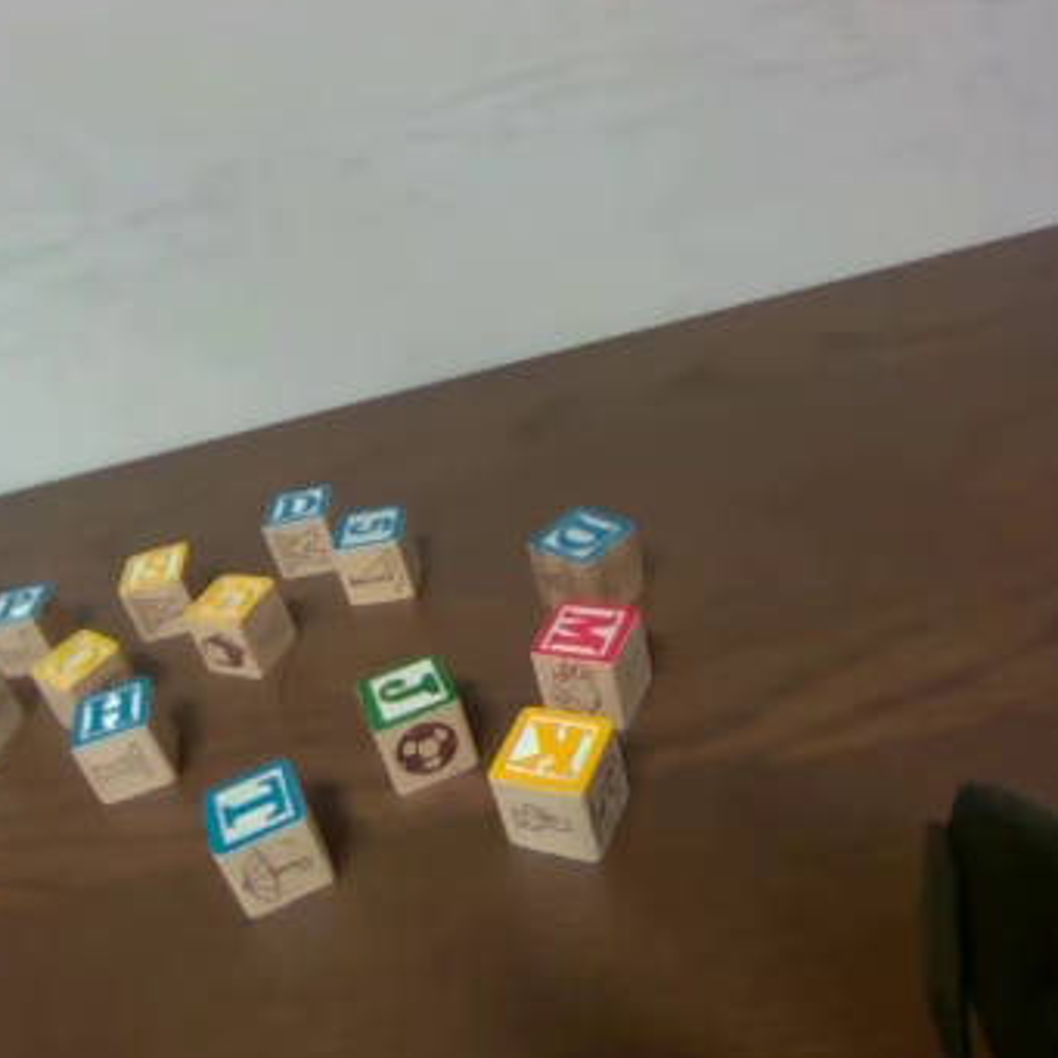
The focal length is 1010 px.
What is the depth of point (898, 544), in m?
0.377
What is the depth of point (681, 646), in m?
0.363
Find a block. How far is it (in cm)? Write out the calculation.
Location: (265, 839)
Edges: (239, 780), (289, 900)
Size in the image = √((289 - 239)² + (900 - 780)²) = 130 px
Real size ≈ 4.0 cm
Distance = focal length × real size / size in the image = 1010 × 4.0 / 130 = 31.1 cm
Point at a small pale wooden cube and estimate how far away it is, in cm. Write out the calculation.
Location: (243, 631)
Edges: (218, 580), (265, 674)
Size in the image = √((265 - 218)² + (674 - 580)²) = 105 px
Real size ≈ 4.5 cm
Distance = focal length × real size / size in the image = 1010 × 4.5 / 105 = 43.3 cm
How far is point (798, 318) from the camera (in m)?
0.561
